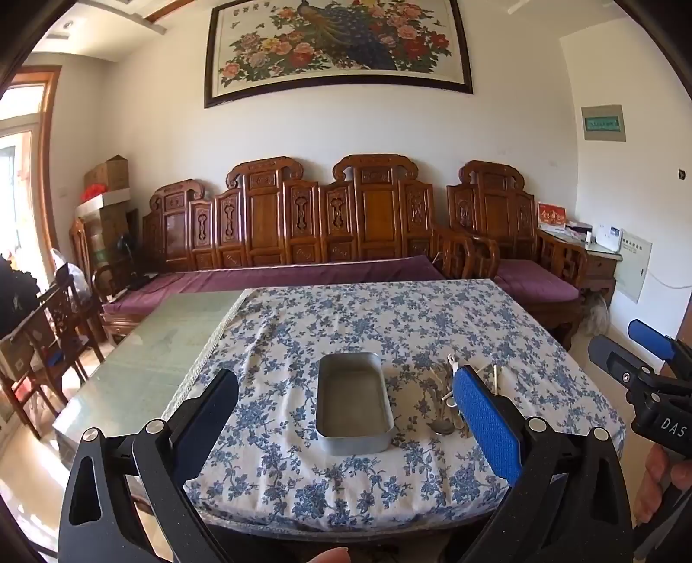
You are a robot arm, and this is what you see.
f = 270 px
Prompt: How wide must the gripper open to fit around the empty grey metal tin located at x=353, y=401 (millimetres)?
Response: I'd estimate 136 millimetres.

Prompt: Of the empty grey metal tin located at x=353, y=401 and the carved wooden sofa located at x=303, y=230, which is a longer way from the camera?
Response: It's the carved wooden sofa.

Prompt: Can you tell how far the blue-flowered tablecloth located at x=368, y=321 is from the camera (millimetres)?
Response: Roughly 755 millimetres from the viewpoint.

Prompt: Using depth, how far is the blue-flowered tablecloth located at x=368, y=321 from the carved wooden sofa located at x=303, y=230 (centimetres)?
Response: Close to 100.8 centimetres.

